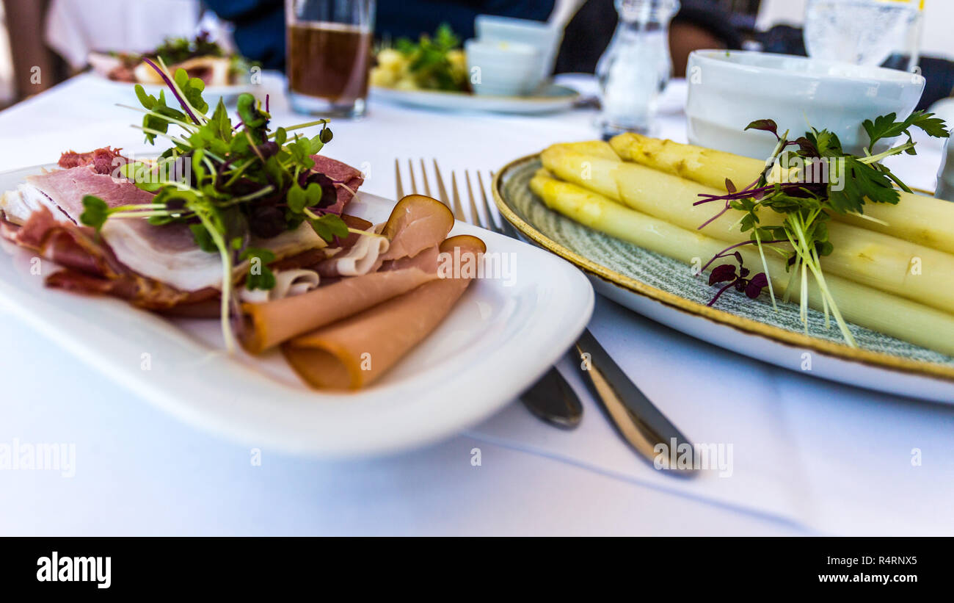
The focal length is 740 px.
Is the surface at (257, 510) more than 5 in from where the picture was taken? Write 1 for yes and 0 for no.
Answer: 1
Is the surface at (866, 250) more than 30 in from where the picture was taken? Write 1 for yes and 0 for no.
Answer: 0
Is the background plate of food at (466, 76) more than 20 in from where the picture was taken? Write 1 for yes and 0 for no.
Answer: 1
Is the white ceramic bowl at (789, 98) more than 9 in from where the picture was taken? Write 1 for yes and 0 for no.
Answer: 1
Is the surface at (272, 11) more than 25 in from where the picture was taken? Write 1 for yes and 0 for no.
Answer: 1
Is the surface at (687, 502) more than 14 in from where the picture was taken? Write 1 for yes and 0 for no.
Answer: 0
